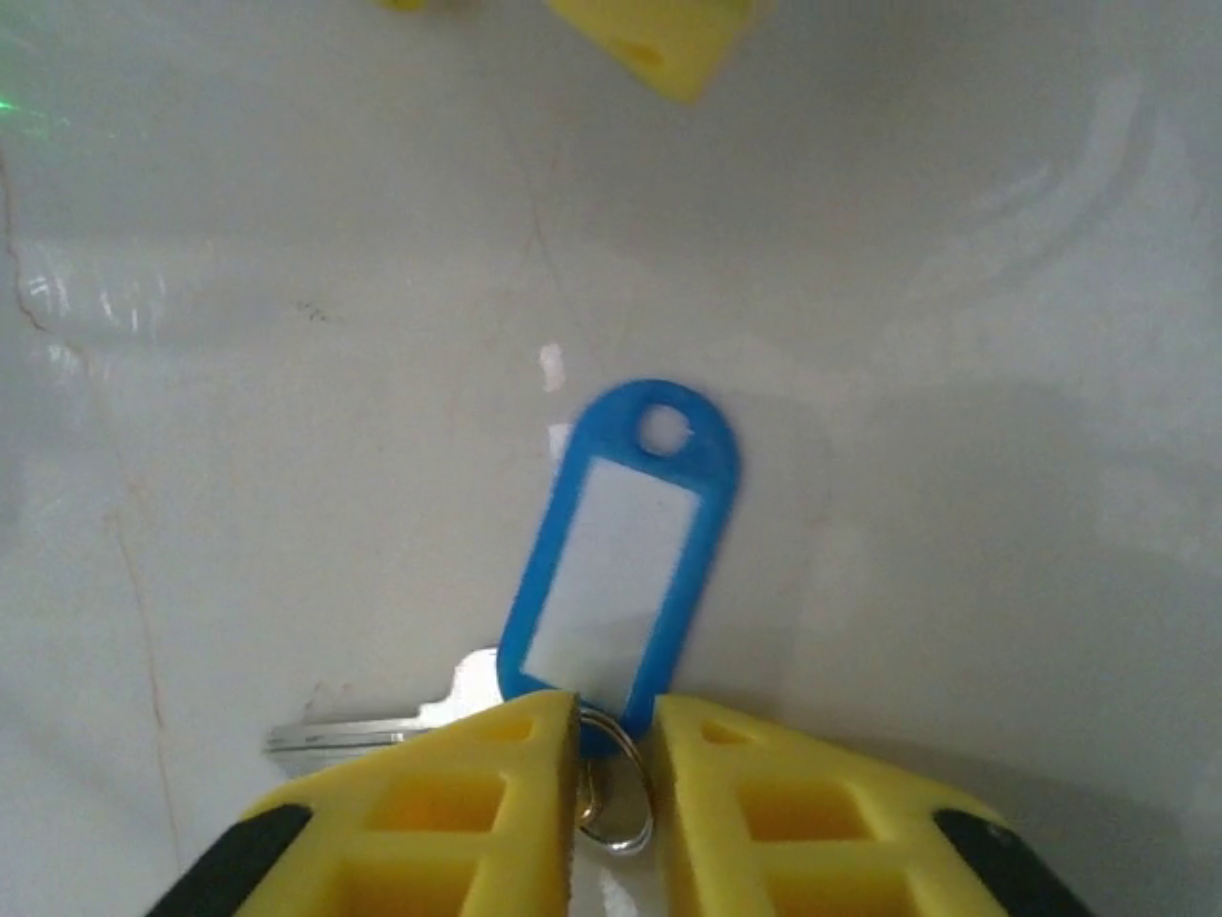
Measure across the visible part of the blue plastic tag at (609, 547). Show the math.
Actual size ≈ 2.3 cm
Edges: (542, 524), (704, 580)
Size in pixels = sqrt((704 - 542)^2 + (580 - 524)^2) = 171 px
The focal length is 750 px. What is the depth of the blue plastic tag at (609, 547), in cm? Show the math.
Depth = focal length * actual size / size in pixels = 750 * 2.3 / 171 = 10.1 cm
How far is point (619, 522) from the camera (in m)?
0.096
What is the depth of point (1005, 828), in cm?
6.2
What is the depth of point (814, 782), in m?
0.071
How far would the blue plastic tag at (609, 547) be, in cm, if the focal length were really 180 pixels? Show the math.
Depth = focal length * actual size / size in pixels = 180 * 2.3 / 171 = 2.4 cm
